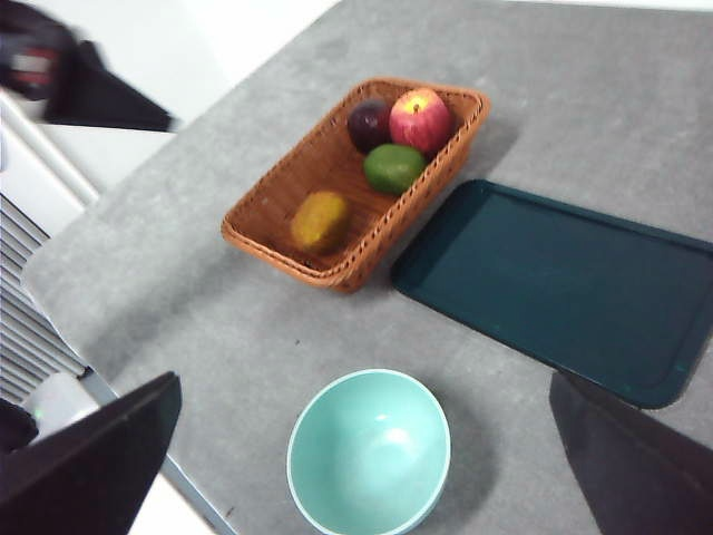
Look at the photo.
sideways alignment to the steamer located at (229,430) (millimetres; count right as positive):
Not visible
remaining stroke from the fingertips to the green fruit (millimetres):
429
